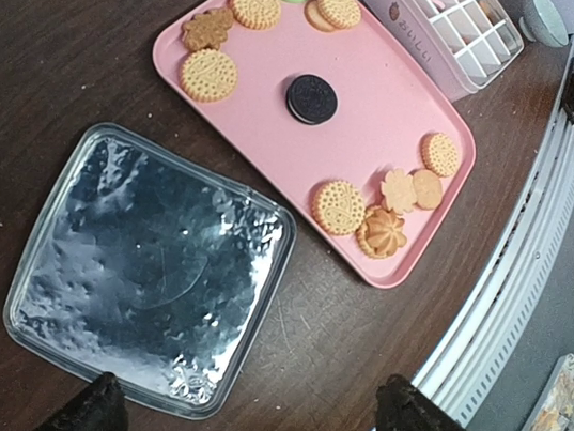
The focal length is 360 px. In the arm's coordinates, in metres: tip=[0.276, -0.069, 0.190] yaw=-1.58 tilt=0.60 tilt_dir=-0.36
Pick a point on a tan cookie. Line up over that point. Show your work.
Tan cookie: at (208, 71)
Where the gripper would land: (198, 310)
Offset right in the picture ≈ 0.002 m
Offset up in the picture ≈ 0.191 m
Picture right, in the arm's axes = (cos(yaw), sin(yaw)) = (cos(-1.58), sin(-1.58)) = (-0.009, -1.000)
Picture up, in the arm's axes = (-sin(yaw), cos(yaw)) = (1.000, -0.009)
Move = offset right × picture right + offset up × picture up = 0.002 × (-0.009, -1.000) + 0.191 × (1.000, -0.009) = (0.191, -0.004) m
New position = tip + move = (0.276, -0.069) + (0.191, -0.004) = (0.467, -0.073) m
Length of the move = √(0.191² + (-0.004)²) = 0.191 m
Lined up to begin with (within 0.02 m)? 0.191 ≥ 0.02, so no
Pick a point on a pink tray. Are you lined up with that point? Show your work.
Pink tray: at (391, 104)
Where the gripper would land: (198, 310)
Offset right in the picture ≈ 0.188 m
Offset up in the picture ≈ 0.192 m
Picture right, in the arm's axes = (cos(yaw), sin(yaw)) = (cos(-1.58), sin(-1.58)) = (-0.009, -1.000)
Picture up, in the arm's axes = (-sin(yaw), cos(yaw)) = (1.000, -0.009)
Move = offset right × picture right + offset up × picture up = 0.188 × (-0.009, -1.000) + 0.192 × (1.000, -0.009) = (0.190, -0.190) m
New position = tip + move = (0.276, -0.069) + (0.190, -0.190) = (0.466, -0.259) m
Length of the move = √(0.190² + (-0.190)²) = 0.269 m
Lined up (within 0.02 m)? 0.269 ≥ 0.02, so no
